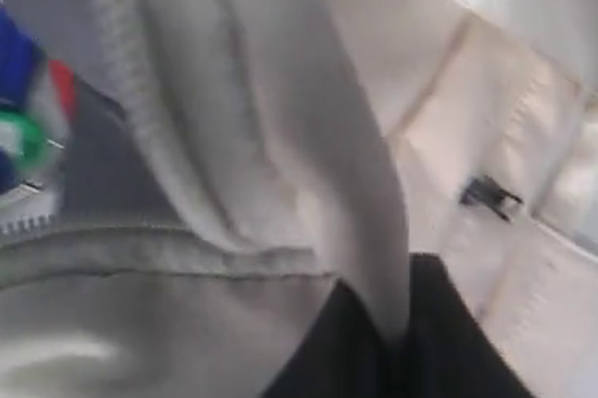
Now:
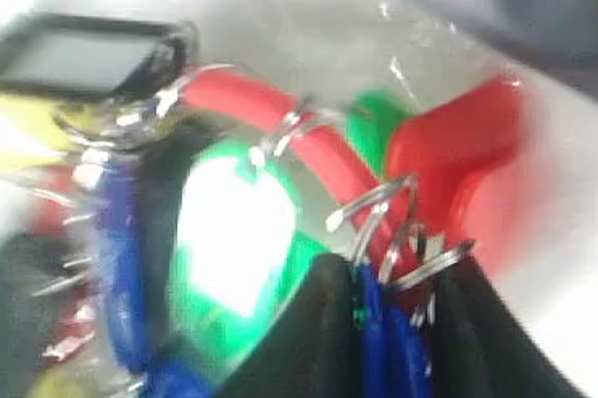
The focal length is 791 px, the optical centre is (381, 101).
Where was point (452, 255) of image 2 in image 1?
moved
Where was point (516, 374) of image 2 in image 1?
on the gripper
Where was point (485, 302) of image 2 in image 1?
on the gripper
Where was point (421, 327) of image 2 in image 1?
moved
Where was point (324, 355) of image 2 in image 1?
on the gripper
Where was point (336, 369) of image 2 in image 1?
on the gripper
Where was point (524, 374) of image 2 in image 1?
on the gripper
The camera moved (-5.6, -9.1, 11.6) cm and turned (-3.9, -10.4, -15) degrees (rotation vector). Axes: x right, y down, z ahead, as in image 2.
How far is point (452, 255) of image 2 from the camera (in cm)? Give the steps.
Same point in image 1: it moved, so can't triangulate
Depth by eye ≈ 11.4 cm
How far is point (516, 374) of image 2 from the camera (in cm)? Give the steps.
Same point in image 1: it moves with the camera, so can't triangulate
Depth by eye ≈ 8.3 cm
